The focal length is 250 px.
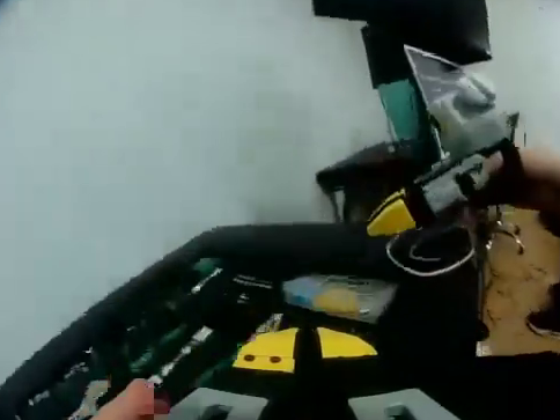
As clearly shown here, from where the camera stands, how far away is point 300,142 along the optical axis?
115.7cm

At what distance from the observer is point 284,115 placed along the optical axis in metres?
1.07

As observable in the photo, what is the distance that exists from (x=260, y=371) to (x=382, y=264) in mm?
255

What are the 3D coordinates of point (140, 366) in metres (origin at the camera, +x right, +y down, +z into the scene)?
(-0.167, 0.171, 0.204)

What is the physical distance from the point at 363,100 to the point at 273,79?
1131mm

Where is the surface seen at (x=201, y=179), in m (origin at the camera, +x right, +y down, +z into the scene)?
(-0.252, -0.097, 0.757)

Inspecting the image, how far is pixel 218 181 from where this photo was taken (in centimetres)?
80.5

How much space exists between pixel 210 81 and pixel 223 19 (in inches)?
13.55

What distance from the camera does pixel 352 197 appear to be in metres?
1.29

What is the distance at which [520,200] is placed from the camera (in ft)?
0.51

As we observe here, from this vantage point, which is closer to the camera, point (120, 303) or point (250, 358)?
point (250, 358)

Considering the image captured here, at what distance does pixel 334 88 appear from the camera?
145.0 cm

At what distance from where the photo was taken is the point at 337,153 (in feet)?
4.72

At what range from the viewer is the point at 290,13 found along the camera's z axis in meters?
1.12

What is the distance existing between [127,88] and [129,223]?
0.38 m

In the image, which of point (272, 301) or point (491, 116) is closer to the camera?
point (491, 116)

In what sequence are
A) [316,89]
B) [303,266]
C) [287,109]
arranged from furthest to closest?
[316,89] → [287,109] → [303,266]
